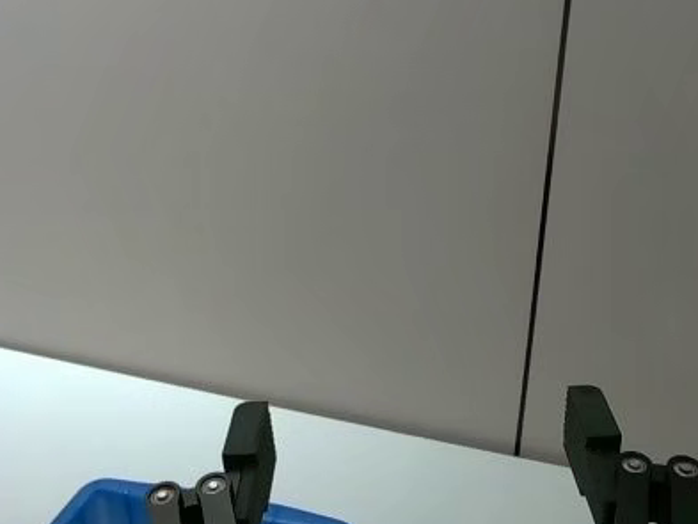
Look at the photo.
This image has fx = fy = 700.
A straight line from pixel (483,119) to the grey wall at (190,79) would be 229 mm long.
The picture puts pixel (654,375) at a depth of 509 mm.
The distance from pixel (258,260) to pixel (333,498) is 199 mm.
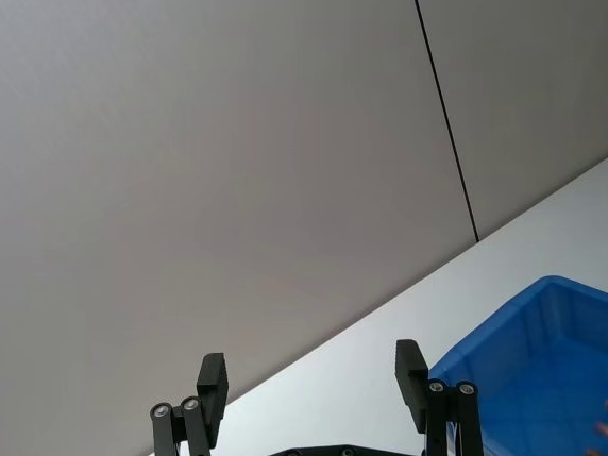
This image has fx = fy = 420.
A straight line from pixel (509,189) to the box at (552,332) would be 259 mm long.
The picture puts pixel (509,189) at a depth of 601 mm.
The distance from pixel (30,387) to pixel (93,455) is 108 mm.
